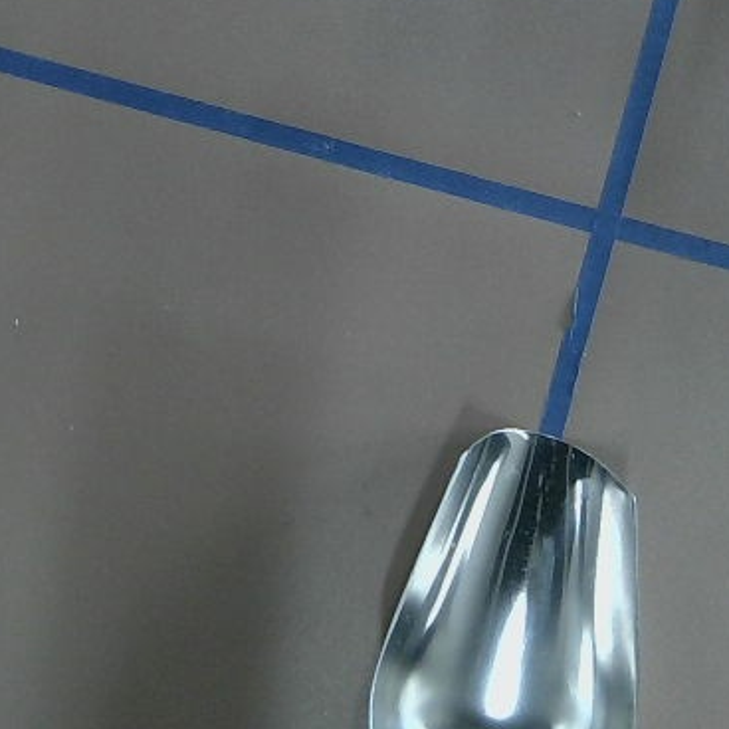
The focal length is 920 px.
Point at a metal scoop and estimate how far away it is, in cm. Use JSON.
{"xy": [508, 654], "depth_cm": 34.3}
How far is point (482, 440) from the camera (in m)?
0.361
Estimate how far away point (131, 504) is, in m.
0.367
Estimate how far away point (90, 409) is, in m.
0.369
